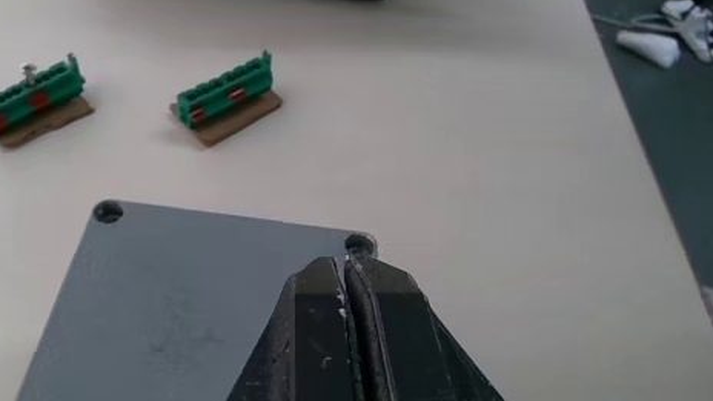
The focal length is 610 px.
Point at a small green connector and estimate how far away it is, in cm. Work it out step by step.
Location: (209, 99)
Endpoints: (179, 115), (270, 69)
Size in pixels = √((270 − 179)² + (115 − 69)²) = 102 px
True size ≈ 4.3 cm
Depth = focal length × true size / size in pixels = 610 × 4.3 / 102 = 25.7 cm
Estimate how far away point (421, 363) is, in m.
0.07
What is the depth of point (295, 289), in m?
0.09
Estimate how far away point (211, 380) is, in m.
0.13
